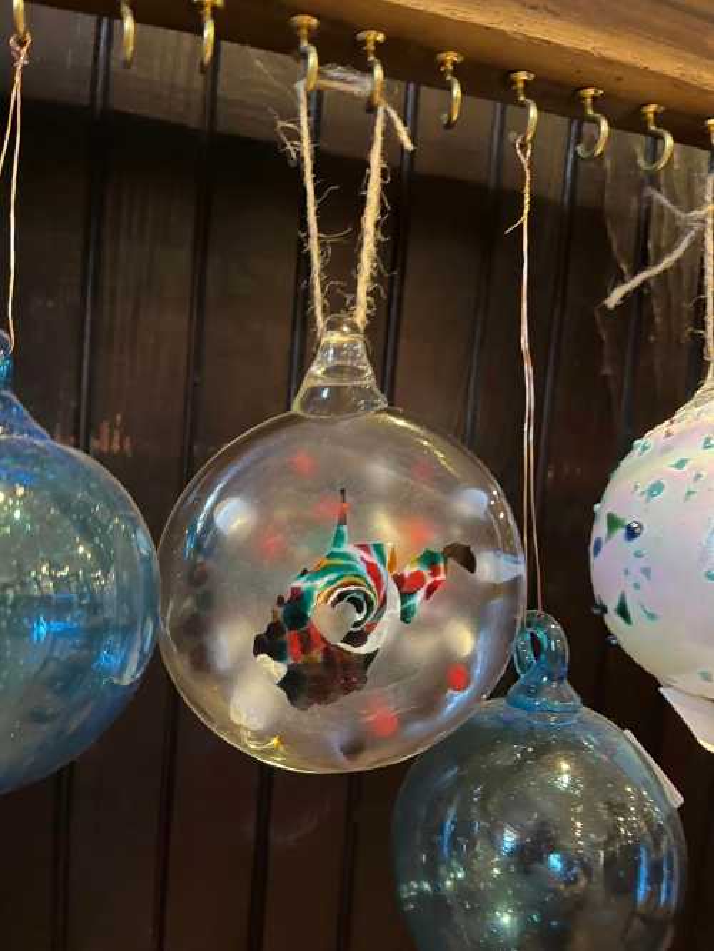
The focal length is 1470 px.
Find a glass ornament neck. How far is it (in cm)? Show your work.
Location: (340, 374)
Endpoints: (333, 416), (349, 317)
Span in the image = √((349 − 333)² + (416 − 317)²) = 100 px
Real span ≈ 2.6 cm
Distance = focal length × real span / span in the image = 1470 × 2.6 / 100 = 38.2 cm
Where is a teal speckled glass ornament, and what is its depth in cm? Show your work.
Location: (537, 826)
Endpoints: (529, 614), (569, 948)
Span in the image = √((569 − 529)² + (948 − 614)²) = 336 px
Real span ≈ 8.9 cm
Distance = focal length × real span / span in the image = 1470 × 8.9 / 336 = 38.9 cm
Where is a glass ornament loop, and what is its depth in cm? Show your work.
Location: (543, 667)
Endpoints: (536, 611), (547, 711)
Span in the image = √((547 − 536)² + (711 − 611)²) = 101 px
Real span ≈ 2.8 cm
Distance = focal length × real span / span in the image = 1470 × 2.8 / 101 = 40.8 cm
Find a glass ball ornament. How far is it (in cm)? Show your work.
Location: (339, 580)
Endpoints: (309, 768), (360, 331)
Span in the image = √((360 − 309)² + (768 − 331)²) = 440 px
Real span ≈ 10.8 cm
Distance = focal length × real span / span in the image = 1470 × 10.8 / 440 = 36.1 cm
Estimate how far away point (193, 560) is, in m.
0.367
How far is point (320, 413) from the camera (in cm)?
38.1
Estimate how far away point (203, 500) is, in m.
0.373
